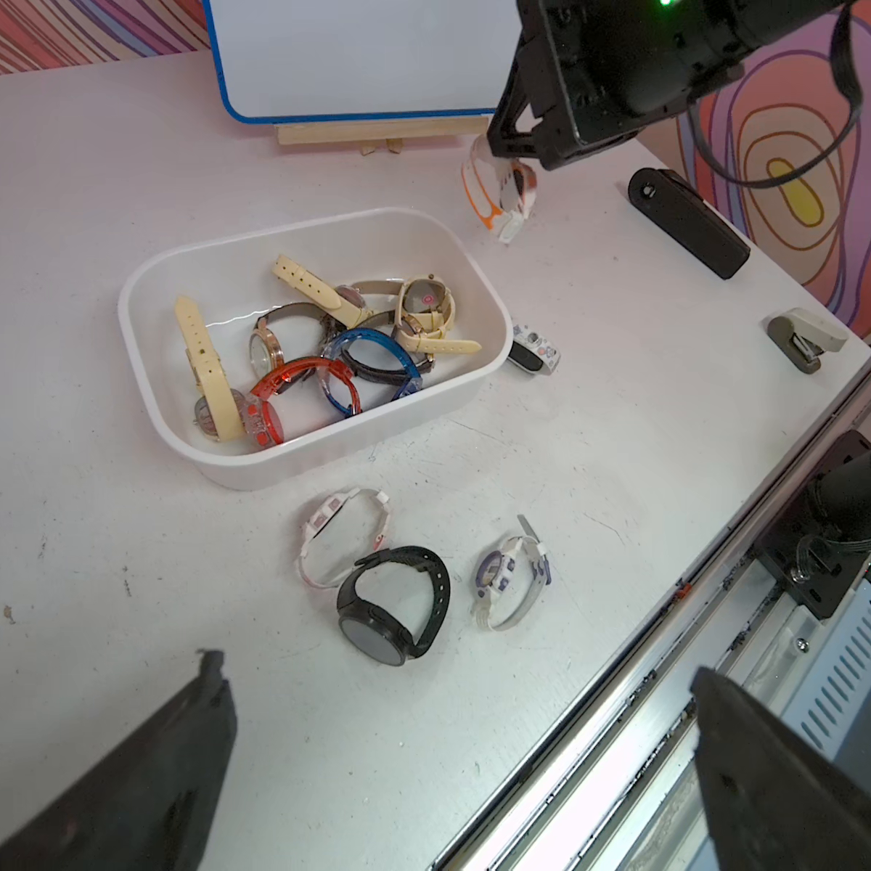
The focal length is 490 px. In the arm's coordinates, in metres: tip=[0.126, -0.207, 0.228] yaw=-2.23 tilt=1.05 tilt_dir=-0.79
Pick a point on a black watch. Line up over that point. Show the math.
Black watch: at (374, 630)
Spot straight below the gripper: (366, 737)
Gap right in the image ~ -0.004 m
Gap up in the image ~ 0.045 m
Image right, in the arm's axes = (cos(yaw), sin(yaw)) = (cos(-2.23), sin(-2.23)) = (-0.612, -0.790)
Image up, in the arm's axes = (-sin(yaw), cos(yaw)) = (0.790, -0.612)
Move = gap right * image right + gap up * image up = -0.004 * (-0.612, -0.790) + 0.045 * (0.790, -0.612) = (0.038, -0.024) m
Goal = tip + move = (0.126, -0.207) + (0.038, -0.024) = (0.164, -0.231) m
Length of the move = sqrt(0.038**2 + (-0.024)**2) = 0.045 m
Lined up before the move (within 0.02 m)? 0.045 >= 0.02, so no
